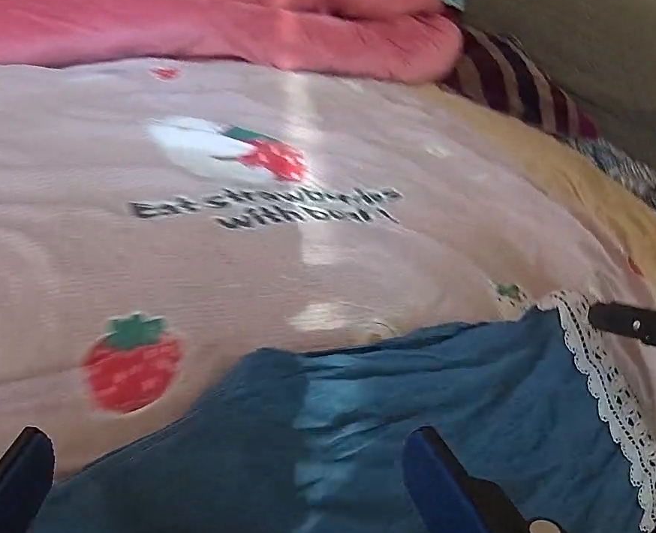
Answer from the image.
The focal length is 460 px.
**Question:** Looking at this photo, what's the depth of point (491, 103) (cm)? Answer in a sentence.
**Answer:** The distance from the camera to point (491, 103) is 105.1 centimeters.

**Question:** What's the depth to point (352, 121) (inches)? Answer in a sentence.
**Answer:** Along the camera's viewing axis, point (352, 121) is 23.2 inches out.

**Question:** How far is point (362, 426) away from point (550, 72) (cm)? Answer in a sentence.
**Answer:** The distance from point (362, 426) to point (550, 72) is 144.0 centimeters.

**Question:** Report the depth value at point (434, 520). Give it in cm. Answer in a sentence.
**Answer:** The camera sees point (434, 520) at a depth of 9.0 centimeters.

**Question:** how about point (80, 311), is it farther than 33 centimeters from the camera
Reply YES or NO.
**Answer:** NO

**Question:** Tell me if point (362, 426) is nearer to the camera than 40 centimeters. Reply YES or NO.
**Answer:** YES

